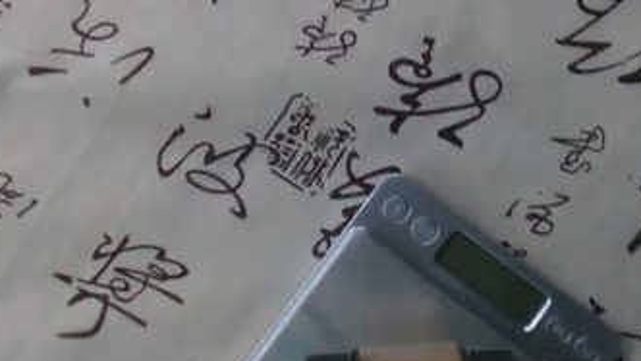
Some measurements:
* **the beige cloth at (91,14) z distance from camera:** 32.5 cm
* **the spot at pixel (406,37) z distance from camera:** 31.4 cm
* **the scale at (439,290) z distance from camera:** 30.9 cm
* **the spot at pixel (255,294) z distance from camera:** 32.4 cm
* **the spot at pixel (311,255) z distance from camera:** 32.3 cm
